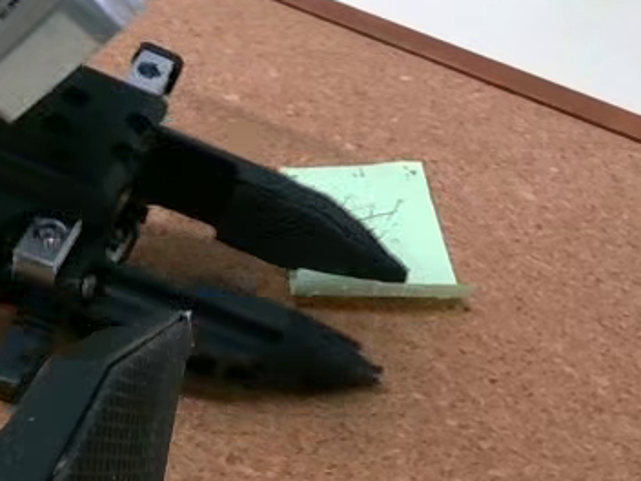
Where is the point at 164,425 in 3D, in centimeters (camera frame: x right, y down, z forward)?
(-2.0, 2.4, 9.1)

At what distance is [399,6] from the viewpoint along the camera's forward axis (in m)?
0.373

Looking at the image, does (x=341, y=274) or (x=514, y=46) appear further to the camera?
(x=514, y=46)

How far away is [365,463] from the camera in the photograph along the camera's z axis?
16.6 centimetres

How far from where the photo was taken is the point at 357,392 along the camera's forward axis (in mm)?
180

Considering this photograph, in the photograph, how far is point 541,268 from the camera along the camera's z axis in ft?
0.717

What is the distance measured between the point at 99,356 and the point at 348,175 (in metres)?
0.173

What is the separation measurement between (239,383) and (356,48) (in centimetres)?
18.6

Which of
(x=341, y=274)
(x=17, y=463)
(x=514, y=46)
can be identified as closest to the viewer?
(x=17, y=463)

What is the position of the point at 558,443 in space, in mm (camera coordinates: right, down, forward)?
(59, 50, 172)

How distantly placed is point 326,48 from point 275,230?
14.8cm

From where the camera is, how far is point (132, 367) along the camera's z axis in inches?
3.20

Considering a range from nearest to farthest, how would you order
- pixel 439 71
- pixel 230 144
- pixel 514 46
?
1. pixel 230 144
2. pixel 439 71
3. pixel 514 46

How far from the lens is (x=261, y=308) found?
17.3 cm

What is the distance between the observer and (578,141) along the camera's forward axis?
273mm

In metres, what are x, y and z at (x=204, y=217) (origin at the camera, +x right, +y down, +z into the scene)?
(-0.031, -0.006, 0.195)

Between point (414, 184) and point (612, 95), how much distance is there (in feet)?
0.428

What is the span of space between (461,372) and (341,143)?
0.107m

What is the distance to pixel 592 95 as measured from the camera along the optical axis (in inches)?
12.36

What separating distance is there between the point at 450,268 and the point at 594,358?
4.9 cm

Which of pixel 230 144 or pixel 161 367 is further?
pixel 230 144

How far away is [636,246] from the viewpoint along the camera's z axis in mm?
229

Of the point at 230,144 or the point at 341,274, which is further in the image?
the point at 230,144
